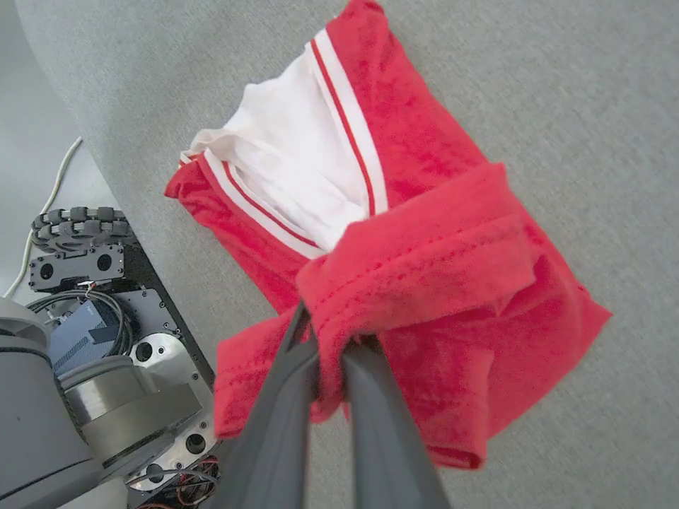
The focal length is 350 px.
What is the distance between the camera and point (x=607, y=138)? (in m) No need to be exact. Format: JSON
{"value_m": 0.20}
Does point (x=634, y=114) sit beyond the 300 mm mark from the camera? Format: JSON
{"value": false}
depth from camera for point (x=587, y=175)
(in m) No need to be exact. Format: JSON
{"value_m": 0.20}
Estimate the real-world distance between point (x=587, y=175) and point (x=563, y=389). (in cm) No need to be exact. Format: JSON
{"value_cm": 12}
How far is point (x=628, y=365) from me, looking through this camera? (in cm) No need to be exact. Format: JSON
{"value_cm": 18}
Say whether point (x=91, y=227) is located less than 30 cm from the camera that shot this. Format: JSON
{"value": false}
